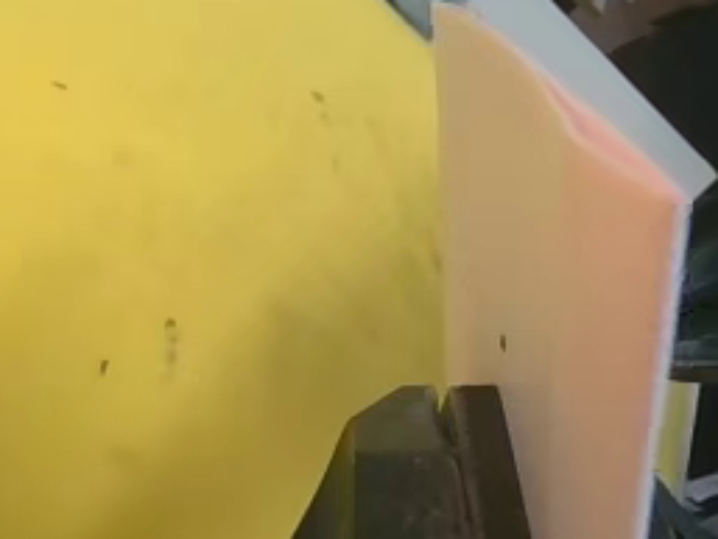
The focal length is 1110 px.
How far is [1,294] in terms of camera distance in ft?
0.657

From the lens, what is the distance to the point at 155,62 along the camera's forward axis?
283mm

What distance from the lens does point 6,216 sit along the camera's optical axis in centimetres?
21.4

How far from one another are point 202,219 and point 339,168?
2.65 inches

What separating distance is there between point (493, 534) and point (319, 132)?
257 mm

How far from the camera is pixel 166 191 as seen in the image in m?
0.252

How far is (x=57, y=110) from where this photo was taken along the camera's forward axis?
245mm

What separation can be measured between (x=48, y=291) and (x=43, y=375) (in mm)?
20

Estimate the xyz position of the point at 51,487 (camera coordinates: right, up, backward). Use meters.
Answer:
(-0.051, -0.036, -0.181)

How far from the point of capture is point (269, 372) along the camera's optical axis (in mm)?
236

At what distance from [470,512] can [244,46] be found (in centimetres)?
26.6

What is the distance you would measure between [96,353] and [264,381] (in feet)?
0.133

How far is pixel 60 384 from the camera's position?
0.196 metres

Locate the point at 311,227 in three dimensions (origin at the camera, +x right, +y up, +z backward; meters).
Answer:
(-0.012, 0.010, -0.284)

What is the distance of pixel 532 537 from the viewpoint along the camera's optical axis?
0.221 ft

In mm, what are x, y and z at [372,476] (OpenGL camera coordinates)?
(1, -14, -73)

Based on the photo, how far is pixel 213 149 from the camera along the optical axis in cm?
27.7
